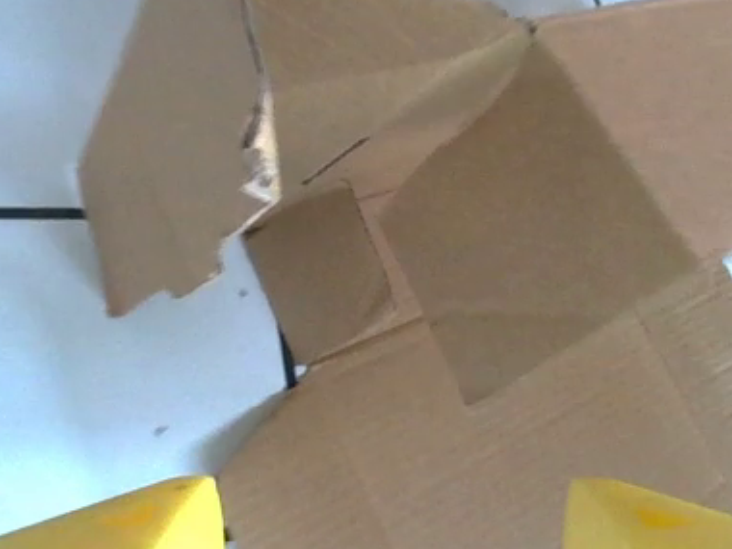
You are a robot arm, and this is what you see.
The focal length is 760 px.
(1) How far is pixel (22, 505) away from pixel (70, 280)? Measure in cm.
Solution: 6.4 centimeters
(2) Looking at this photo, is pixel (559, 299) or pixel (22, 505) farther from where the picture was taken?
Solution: Pixel (22, 505)
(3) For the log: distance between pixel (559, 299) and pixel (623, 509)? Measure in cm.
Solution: 5.1 centimeters
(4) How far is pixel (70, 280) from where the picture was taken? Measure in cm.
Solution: 22.7 centimeters
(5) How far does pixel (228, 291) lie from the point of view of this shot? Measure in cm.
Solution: 24.5 centimeters
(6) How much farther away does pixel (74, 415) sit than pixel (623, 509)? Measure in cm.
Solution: 13.3 centimeters
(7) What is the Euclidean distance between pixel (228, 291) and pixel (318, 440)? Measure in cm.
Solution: 5.5 centimeters
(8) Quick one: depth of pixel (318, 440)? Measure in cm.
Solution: 23.9 centimeters
